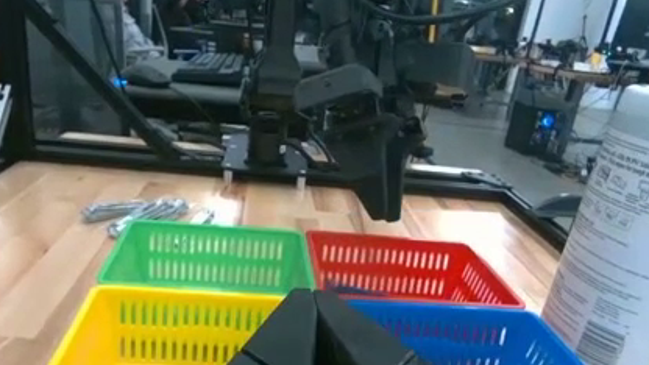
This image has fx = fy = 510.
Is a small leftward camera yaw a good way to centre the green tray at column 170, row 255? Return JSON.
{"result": "yes"}
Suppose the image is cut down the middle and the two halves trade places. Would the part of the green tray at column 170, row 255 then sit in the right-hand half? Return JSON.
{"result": "yes"}
